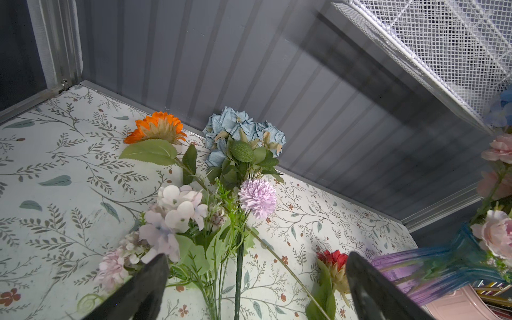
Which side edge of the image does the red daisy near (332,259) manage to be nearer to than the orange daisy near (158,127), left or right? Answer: right
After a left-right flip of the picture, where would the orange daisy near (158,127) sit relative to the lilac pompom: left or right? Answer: right
